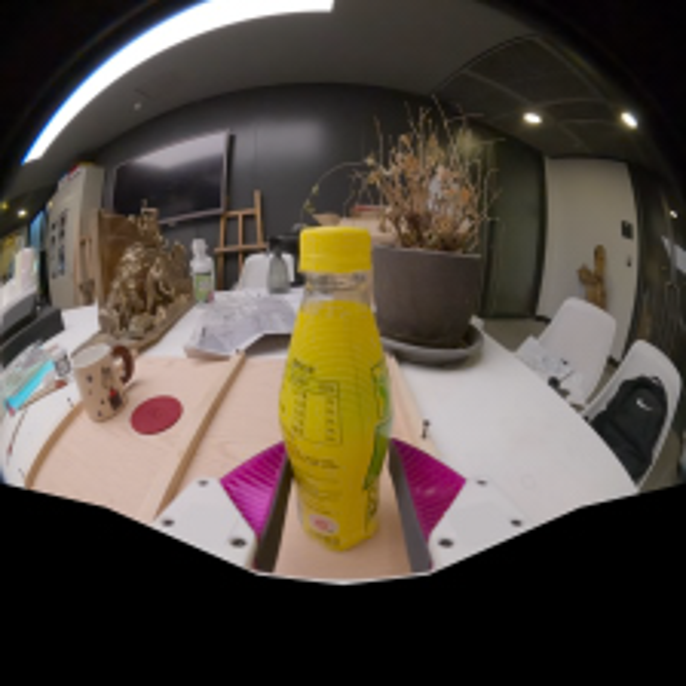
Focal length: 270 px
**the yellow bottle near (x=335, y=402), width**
4.8 cm

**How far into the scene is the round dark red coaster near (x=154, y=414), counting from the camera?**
30.3 cm

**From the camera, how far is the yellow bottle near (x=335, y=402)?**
11.3 cm

